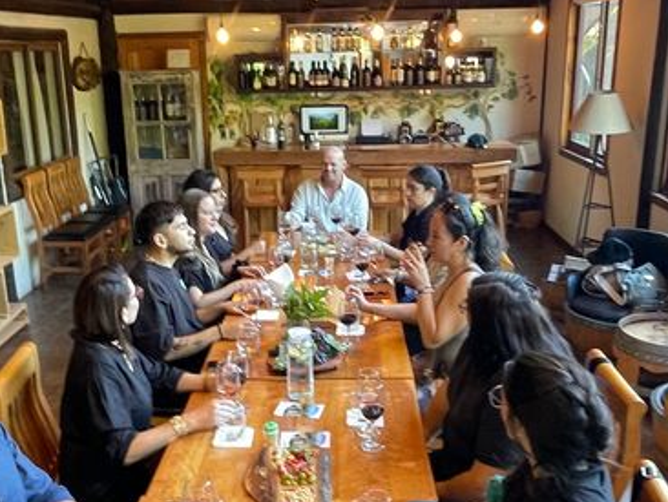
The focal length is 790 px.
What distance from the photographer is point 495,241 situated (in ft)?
12.2

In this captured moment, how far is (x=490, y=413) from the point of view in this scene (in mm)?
2479

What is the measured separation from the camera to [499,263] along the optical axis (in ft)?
12.0

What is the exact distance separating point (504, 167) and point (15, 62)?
482 centimetres

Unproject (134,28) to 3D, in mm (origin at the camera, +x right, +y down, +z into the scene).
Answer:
(-2434, -2704, 9591)

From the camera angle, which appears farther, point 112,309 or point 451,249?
point 451,249

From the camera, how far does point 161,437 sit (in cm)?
250

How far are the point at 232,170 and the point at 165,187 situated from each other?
166 cm

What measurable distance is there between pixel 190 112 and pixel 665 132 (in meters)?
5.49

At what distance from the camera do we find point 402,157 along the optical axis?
8376 millimetres

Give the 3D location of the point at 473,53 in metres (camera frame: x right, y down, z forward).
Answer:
(1.66, -2.35, 9.52)

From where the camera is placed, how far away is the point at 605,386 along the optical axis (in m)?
2.75

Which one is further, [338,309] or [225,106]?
[225,106]

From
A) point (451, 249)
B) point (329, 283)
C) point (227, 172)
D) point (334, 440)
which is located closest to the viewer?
point (334, 440)

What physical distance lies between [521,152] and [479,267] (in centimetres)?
611

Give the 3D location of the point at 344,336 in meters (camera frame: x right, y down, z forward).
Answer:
(0.04, 0.38, 3.46)

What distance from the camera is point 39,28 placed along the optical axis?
7.80 metres

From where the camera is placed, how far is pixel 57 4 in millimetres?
8165

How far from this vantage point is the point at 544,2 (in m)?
9.31

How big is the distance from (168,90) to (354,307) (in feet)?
21.2

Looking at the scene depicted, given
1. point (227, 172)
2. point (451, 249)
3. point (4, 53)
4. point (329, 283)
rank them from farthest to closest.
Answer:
point (227, 172), point (4, 53), point (329, 283), point (451, 249)

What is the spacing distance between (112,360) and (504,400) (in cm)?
131

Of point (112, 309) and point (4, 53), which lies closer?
point (112, 309)
